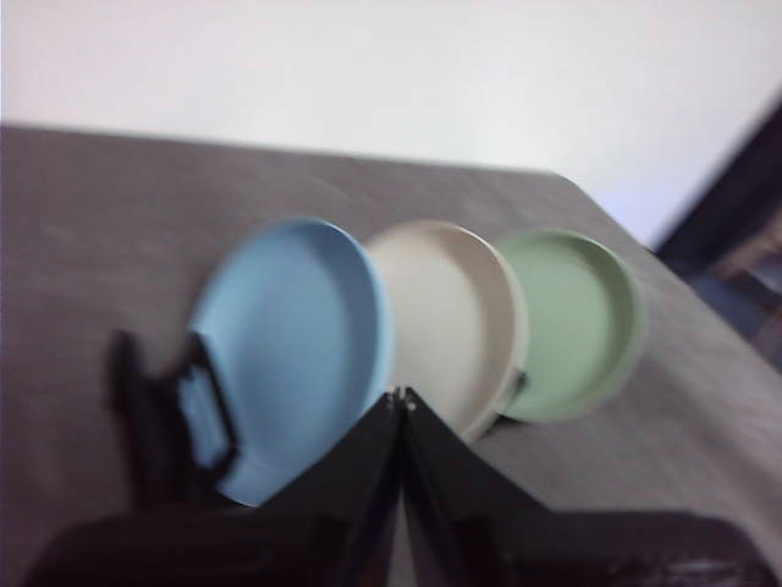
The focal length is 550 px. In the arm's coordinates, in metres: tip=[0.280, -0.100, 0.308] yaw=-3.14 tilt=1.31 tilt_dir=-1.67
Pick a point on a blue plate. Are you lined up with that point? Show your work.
Blue plate: pixel (291, 318)
Where the gripper would land if lowered vertically: below the picture
Gap right in the picture ≈ -0.022 m
Gap up in the picture ≈ 0.234 m
Picture right, in the arm's axes = (cos(yaw), sin(yaw)) = (cos(-3.14), sin(-3.14)) = (-1.000, -0.002)
Picture up, in the arm's axes = (-sin(yaw), cos(yaw)) = (0.002, -1.000)
Move = gap right * picture right + gap up * picture up = -0.022 * (-1.000, -0.002) + 0.234 * (0.002, -1.000) = (0.022, -0.234) m
Target = tip + move = (0.280, -0.100) + (0.022, -0.234) = (0.302, -0.334) m
Distance to move = sqrt(0.022^2 + (-0.234)^2) = 0.235 m
Lined up (within 0.02 m)? 0.235 >= 0.02, so no
